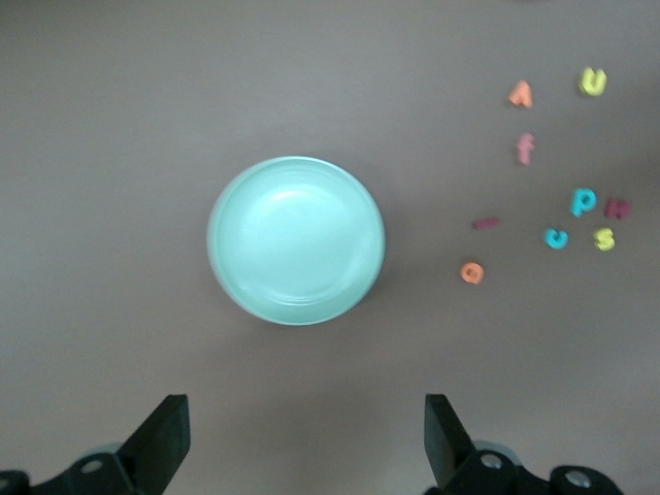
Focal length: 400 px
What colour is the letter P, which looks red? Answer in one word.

Blue

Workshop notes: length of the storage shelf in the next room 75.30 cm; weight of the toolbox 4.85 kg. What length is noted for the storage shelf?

75.30 cm

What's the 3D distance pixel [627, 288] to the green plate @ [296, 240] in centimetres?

~43.2 cm

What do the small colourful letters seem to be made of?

Plastic or foam

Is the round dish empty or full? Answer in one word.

Empty

